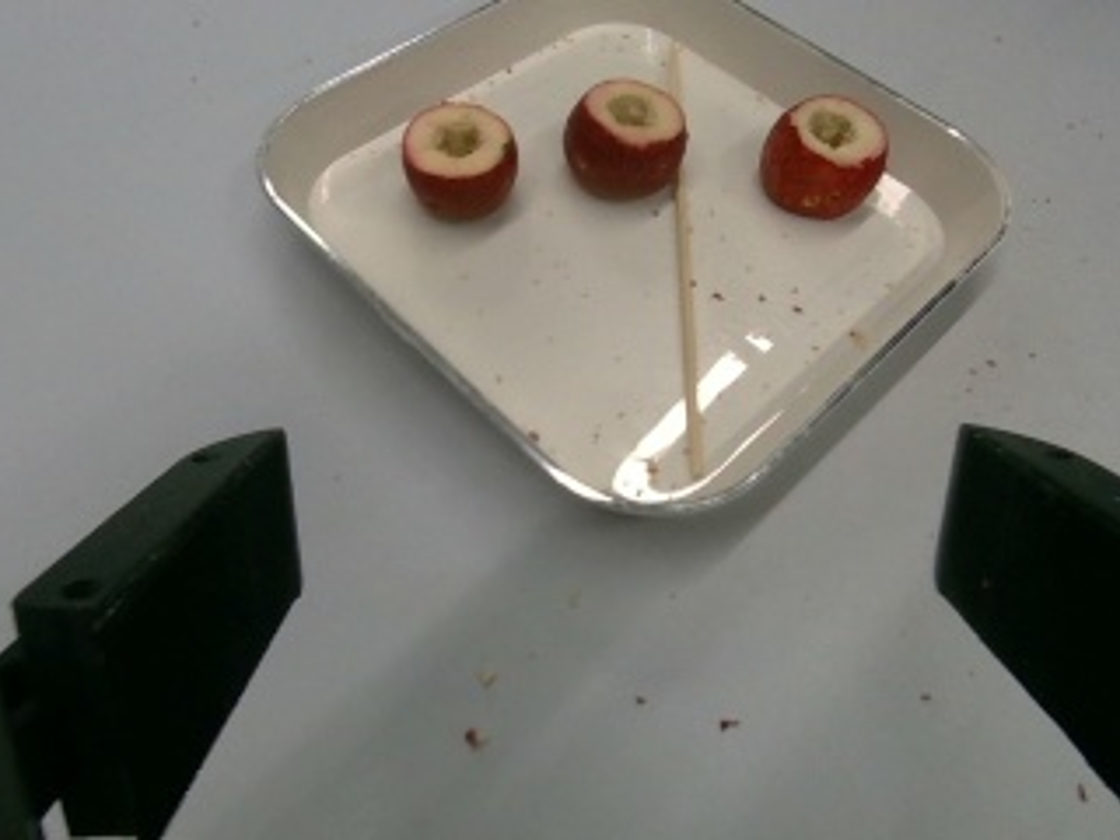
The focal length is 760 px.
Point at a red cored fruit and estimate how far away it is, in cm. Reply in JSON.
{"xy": [824, 152], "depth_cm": 18.8}
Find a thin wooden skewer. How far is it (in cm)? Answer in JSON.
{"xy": [677, 54], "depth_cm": 23.7}
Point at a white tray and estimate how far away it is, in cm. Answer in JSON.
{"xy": [530, 295], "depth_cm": 18.5}
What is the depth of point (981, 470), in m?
0.09
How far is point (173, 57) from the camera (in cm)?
23.1
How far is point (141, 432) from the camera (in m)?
0.17
